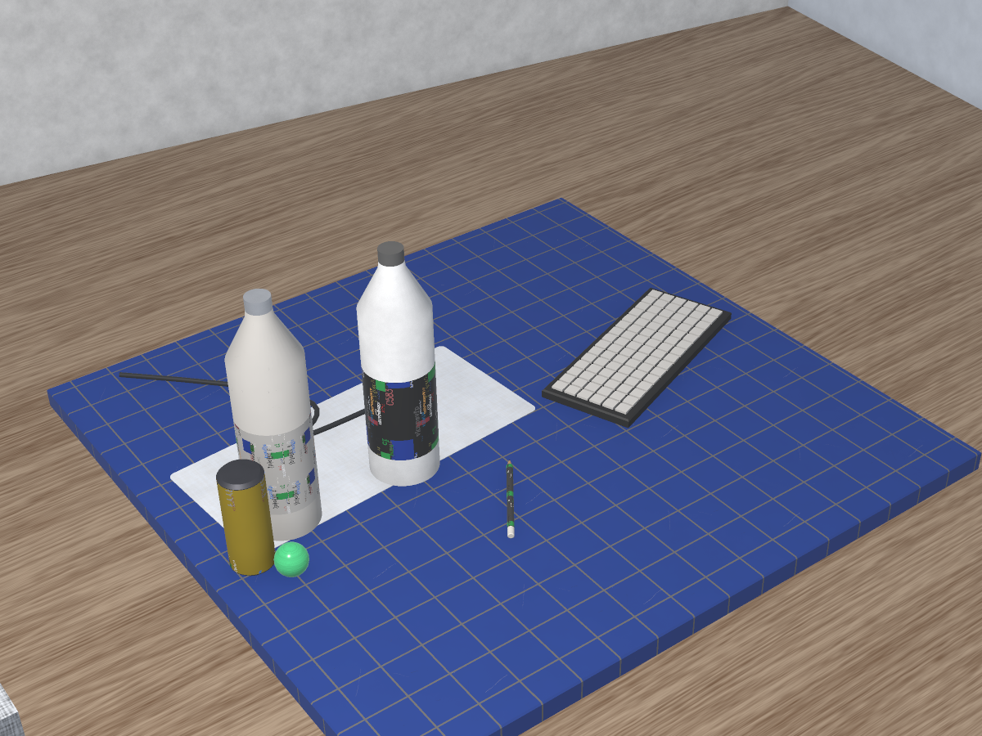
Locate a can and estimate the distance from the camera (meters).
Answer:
(246, 517), 1.654 meters

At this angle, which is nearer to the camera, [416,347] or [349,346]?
[416,347]

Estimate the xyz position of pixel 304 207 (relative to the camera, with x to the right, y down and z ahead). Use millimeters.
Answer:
(-478, -413, 3852)

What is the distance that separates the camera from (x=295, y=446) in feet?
5.544

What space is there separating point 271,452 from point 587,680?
43.3cm

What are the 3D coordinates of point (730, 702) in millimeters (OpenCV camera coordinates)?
(390, 545, 2447)

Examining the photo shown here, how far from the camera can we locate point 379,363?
1.736m

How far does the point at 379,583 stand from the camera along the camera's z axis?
1.695 metres

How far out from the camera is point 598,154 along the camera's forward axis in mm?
4067

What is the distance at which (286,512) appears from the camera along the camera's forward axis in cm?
173.3

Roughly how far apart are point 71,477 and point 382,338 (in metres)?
1.452

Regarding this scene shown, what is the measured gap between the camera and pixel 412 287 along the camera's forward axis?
1.709m

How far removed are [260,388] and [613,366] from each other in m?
0.561

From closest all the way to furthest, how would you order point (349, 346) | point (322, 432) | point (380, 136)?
point (322, 432), point (349, 346), point (380, 136)

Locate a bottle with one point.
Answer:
(275, 415)

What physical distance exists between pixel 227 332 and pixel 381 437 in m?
0.428

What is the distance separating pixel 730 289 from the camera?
348.9 cm

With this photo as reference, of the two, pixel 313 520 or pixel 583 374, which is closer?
pixel 313 520

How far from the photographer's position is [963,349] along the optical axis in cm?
326.7
